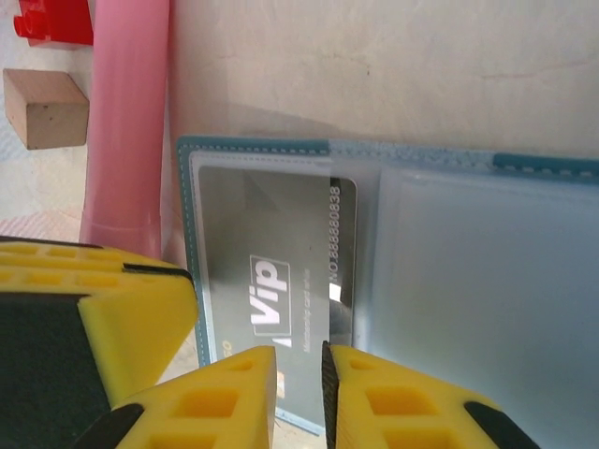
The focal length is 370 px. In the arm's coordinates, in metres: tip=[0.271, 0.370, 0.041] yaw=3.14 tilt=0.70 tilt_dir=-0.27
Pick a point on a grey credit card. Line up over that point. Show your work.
Grey credit card: pixel (277, 248)
Where the gripper would land: (340, 332)
Error right in the picture ≈ -0.021 m
Error up in the picture ≈ 0.022 m
Picture right, in the arm's axes = (cos(yaw), sin(yaw)) = (cos(3.14), sin(3.14)) = (-1.000, 0.002)
Picture up, in the arm's axes = (-sin(yaw), cos(yaw)) = (-0.002, -1.000)
Move = error right × picture right + error up × picture up = -0.021 × (-1.000, 0.002) + 0.022 × (-0.002, -1.000) = (0.021, -0.022) m
Goal = tip + move = (0.271, 0.370) + (0.021, -0.022) = (0.292, 0.348) m
Distance to move = √(0.021² + (-0.022)²) = 0.030 m
Lined up before the move (within 0.02 m)? 0.030 ≥ 0.02, so no
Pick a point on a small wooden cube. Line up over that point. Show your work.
Small wooden cube: pixel (47, 107)
Where the gripper would land: (340, 332)
Error right in the picture ≈ -0.170 m
Error up in the picture ≈ 0.068 m
Picture right, in the arm's axes = (cos(yaw), sin(yaw)) = (cos(3.14), sin(3.14)) = (-1.000, 0.002)
Picture up, in the arm's axes = (-sin(yaw), cos(yaw)) = (-0.002, -1.000)
Move = error right × picture right + error up × picture up = -0.170 × (-1.000, 0.002) + 0.068 × (-0.002, -1.000) = (0.170, -0.068) m
Goal = tip + move = (0.271, 0.370) + (0.170, -0.068) = (0.441, 0.302) m
Distance to move = √(0.170² + (-0.068)²) = 0.183 m
Lined up before the move (within 0.02 m)? 0.183 ≥ 0.02, so no
